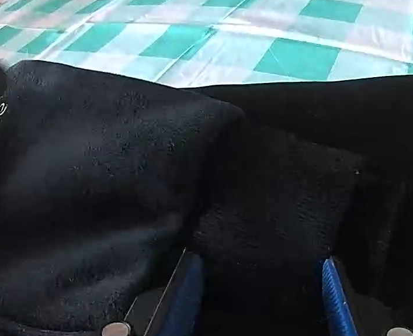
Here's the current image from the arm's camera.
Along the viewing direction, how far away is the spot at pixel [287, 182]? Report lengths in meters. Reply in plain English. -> In this image, the depth of the spot at pixel [287, 182] is roughly 0.131 m.
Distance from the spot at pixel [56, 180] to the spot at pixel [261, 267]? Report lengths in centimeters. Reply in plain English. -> The vector from the spot at pixel [261, 267] to the spot at pixel [56, 180] has a length of 9.6 cm.
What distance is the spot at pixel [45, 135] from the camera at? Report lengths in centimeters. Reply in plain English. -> The spot at pixel [45, 135] lies at roughly 16.8 cm from the camera.
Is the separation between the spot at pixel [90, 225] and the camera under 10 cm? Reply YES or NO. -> NO
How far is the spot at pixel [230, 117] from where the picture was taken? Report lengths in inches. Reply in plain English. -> Looking through the camera, the spot at pixel [230, 117] is about 5.8 in away.
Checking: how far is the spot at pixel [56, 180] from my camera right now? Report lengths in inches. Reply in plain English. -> The spot at pixel [56, 180] lies at roughly 6.0 in from the camera.
